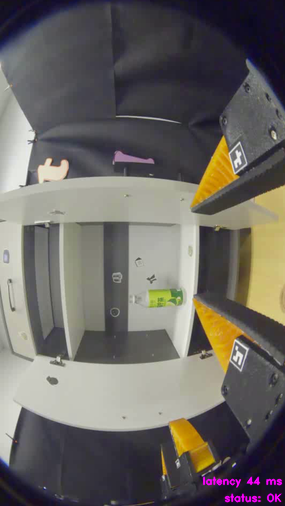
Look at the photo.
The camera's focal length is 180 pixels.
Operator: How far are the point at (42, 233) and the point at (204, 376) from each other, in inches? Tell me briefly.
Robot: Somewhere around 35 inches.
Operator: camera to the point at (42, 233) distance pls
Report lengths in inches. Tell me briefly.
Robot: Looks like 23 inches.
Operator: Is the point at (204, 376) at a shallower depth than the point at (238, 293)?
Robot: yes
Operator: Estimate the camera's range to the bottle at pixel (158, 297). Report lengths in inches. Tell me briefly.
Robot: About 22 inches from the camera.
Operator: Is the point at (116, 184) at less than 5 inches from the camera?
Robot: no
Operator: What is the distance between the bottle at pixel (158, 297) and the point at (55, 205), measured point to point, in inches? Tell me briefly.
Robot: ~17 inches
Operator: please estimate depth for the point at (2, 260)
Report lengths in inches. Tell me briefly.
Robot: Close to 15 inches.
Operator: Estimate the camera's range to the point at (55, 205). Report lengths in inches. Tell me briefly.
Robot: Maybe 11 inches.
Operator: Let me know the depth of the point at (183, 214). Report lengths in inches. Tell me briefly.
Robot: Roughly 15 inches from the viewpoint.
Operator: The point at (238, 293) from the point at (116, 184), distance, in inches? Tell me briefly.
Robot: About 31 inches apart.
